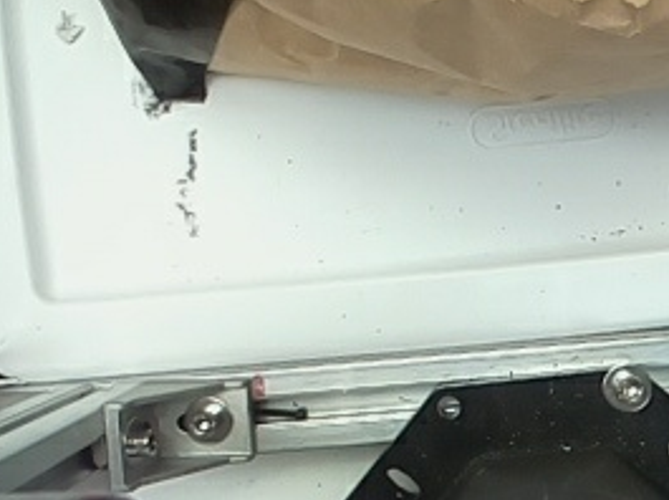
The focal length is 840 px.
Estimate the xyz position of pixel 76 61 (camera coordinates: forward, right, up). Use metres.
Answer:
(0.310, -0.092, 0.067)

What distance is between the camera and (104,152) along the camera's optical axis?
0.305m

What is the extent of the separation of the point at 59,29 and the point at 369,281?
0.472 ft

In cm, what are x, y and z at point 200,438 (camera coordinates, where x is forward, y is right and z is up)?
(28.8, -4.5, -6.3)

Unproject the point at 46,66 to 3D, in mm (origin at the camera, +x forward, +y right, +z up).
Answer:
(312, -103, 65)

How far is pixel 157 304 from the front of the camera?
0.975ft

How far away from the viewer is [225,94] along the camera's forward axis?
300 mm

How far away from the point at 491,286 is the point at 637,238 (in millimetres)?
52

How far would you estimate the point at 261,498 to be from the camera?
0.946ft

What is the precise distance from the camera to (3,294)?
0.303 metres

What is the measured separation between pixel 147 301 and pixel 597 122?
0.545ft

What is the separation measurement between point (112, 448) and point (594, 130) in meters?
0.191

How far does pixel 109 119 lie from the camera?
30.6 centimetres

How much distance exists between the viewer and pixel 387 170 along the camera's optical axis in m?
0.288

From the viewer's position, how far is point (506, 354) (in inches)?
10.81

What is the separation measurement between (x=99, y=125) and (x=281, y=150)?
0.066 m

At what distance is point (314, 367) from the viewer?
0.954 feet
